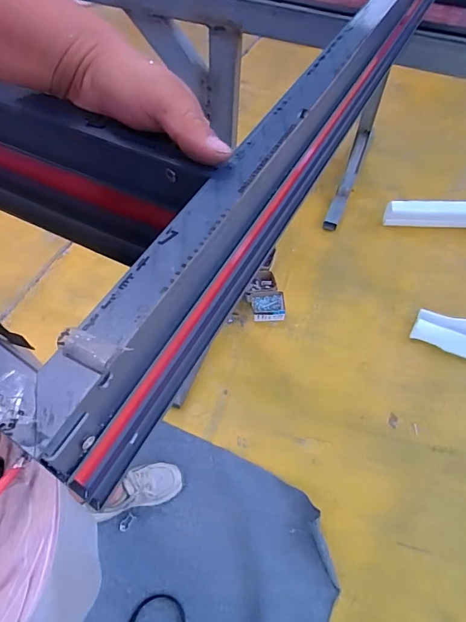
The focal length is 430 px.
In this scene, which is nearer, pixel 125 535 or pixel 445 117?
pixel 125 535

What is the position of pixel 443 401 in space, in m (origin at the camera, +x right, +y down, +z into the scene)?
(0.646, 0.276, 1.311)

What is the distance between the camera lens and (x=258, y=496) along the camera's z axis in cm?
116.6

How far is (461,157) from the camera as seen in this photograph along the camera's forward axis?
6.353 feet

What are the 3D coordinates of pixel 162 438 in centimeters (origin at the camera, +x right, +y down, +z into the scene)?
(-20.5, 37.1, 124.9)

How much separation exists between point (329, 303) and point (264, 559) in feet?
2.764

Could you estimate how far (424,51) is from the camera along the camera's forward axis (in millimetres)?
686

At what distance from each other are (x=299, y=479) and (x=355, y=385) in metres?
0.361

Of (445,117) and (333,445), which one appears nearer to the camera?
(333,445)

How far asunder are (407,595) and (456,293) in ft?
3.113

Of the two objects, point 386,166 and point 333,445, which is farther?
point 386,166

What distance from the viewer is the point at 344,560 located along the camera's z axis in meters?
1.085

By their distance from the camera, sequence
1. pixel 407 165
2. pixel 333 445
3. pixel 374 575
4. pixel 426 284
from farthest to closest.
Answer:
pixel 407 165, pixel 426 284, pixel 333 445, pixel 374 575

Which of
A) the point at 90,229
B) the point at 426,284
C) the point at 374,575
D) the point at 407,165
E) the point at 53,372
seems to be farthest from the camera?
the point at 407,165

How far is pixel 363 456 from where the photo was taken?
48.32 inches

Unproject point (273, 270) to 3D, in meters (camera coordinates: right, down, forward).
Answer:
(0.151, -0.154, 1.615)

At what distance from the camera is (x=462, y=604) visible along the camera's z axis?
98.3 centimetres

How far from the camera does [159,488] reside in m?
1.123

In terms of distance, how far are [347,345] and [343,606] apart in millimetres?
733

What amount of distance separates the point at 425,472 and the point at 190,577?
68.8cm

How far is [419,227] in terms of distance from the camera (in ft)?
5.736

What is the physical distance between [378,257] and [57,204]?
1.462 metres

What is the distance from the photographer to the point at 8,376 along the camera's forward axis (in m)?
0.188
